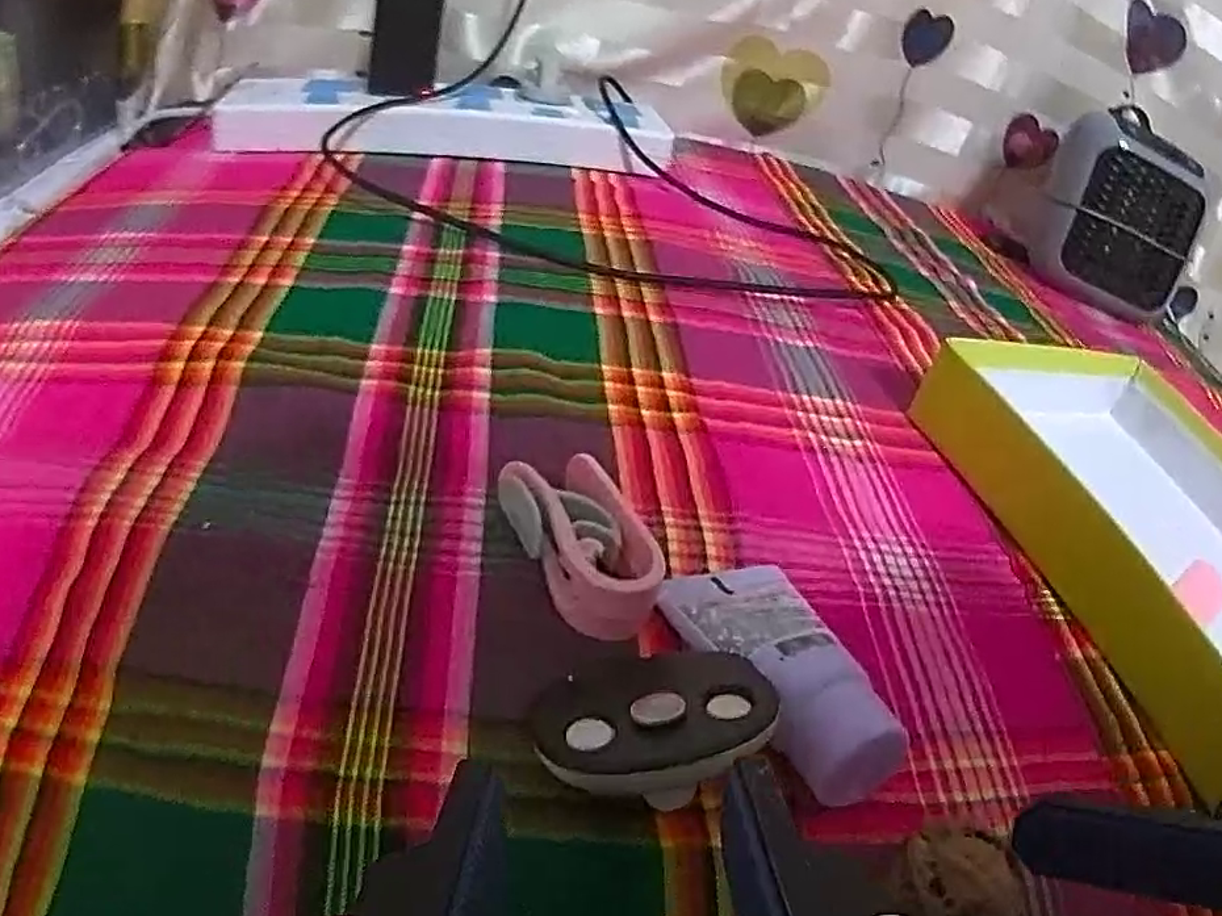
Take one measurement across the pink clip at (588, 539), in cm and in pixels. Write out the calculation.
Actual size ≈ 2.4 cm
Endpoints: (543, 565), (634, 515)
Size in pixels = √((634 - 543)² + (565 - 515)²) = 104 px
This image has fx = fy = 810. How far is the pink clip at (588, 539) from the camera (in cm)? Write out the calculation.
Distance from the camera = focal length × actual size / size in pixels = 810 × 2.4 / 104 = 18.7 cm
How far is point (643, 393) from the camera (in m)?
0.252
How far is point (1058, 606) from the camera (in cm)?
22.4
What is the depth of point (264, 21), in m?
0.397
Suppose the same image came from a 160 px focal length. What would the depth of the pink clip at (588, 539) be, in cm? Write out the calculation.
Distance from the camera = focal length × actual size / size in pixels = 160 × 2.4 / 104 = 3.7 cm
